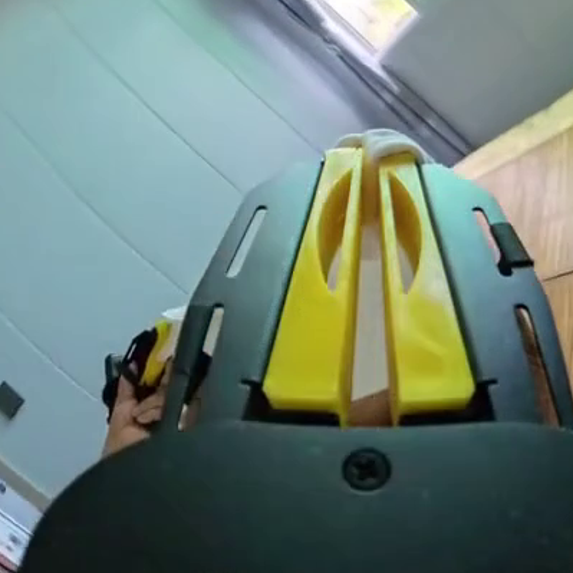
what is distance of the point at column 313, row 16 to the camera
roughly 2.121 meters
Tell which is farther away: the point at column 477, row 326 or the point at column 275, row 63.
the point at column 275, row 63
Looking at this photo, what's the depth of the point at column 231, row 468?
roughly 0.057 meters
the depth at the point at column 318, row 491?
roughly 0.053 meters
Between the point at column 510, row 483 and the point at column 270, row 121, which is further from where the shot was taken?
the point at column 270, row 121
